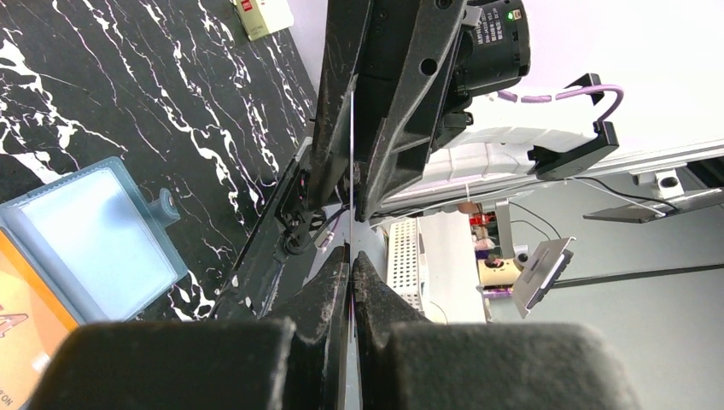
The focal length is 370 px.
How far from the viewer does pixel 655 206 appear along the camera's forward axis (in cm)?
71.6

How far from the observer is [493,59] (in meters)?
0.259

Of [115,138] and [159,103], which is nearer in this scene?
[115,138]

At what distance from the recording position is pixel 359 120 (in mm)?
198

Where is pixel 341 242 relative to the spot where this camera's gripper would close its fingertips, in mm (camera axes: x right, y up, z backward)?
(-25, -46, -556)

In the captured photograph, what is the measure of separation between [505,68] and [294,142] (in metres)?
0.394

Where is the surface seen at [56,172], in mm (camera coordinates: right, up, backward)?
(-197, 24, -241)

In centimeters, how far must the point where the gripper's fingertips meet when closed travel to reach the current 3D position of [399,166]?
7.6

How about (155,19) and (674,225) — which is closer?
(155,19)

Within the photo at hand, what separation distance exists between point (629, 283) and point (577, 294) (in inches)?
15.36

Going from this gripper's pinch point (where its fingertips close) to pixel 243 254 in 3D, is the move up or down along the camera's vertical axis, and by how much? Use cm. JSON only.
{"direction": "down", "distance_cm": 3.4}

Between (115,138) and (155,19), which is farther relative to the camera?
(155,19)

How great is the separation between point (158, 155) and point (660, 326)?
11.694 ft

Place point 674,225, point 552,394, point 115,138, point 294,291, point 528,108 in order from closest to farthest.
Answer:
1. point 552,394
2. point 115,138
3. point 528,108
4. point 294,291
5. point 674,225

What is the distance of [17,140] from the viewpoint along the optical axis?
0.224m

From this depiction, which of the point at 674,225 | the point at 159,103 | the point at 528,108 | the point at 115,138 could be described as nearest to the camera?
the point at 115,138

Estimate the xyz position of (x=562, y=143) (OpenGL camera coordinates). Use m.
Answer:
(0.240, 0.075, -0.426)

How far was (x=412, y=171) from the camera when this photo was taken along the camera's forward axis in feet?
0.696

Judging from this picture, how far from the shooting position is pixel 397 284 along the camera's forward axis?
0.893m

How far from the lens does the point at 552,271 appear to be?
762 mm

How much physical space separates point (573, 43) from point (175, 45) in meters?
0.646

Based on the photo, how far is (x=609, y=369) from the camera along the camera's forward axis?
0.031 m

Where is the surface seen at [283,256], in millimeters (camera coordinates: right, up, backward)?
(-97, -64, -496)

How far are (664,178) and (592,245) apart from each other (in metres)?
2.649

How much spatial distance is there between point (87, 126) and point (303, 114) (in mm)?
418

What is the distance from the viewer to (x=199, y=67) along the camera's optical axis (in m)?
0.404

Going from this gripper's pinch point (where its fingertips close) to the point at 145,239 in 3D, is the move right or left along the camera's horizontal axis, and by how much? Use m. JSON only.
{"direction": "left", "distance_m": 0.152}
